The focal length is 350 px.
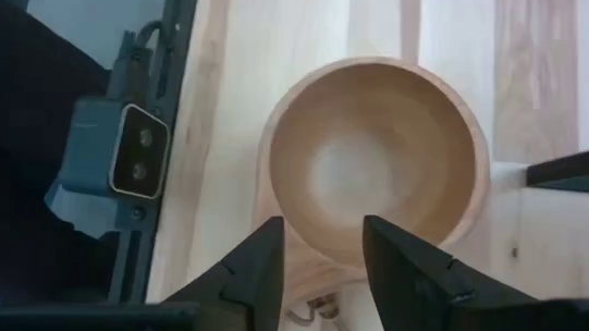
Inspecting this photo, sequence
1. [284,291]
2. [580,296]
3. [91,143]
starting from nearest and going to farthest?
[284,291]
[91,143]
[580,296]

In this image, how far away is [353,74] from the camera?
0.498 ft

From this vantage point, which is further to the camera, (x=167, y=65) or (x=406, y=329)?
(x=167, y=65)

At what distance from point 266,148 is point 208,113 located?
91mm

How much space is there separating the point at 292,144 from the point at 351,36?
9.5 centimetres

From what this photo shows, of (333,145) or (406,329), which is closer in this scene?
(406,329)

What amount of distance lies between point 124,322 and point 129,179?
0.484ft

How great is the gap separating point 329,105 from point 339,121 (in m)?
0.015

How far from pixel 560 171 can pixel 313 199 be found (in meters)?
0.122

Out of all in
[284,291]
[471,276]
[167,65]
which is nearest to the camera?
[471,276]

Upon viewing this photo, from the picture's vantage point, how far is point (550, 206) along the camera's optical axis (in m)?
0.191

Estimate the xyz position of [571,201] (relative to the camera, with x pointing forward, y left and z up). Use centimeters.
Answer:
(19.1, -14.9, -2.0)

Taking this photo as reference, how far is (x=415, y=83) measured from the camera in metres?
0.148

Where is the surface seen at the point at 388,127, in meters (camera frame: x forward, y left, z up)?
(0.180, -0.047, 0.019)

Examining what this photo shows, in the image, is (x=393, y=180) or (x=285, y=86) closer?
(x=393, y=180)

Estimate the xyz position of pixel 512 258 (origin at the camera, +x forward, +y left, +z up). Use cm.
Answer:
(18.8, -11.6, -4.9)

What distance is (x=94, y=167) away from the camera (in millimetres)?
156

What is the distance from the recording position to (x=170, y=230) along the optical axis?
206mm

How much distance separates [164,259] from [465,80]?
20.4cm

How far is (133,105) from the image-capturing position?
16.8 centimetres

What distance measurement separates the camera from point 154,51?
221mm

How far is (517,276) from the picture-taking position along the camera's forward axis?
18.6cm

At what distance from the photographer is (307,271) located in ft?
0.437
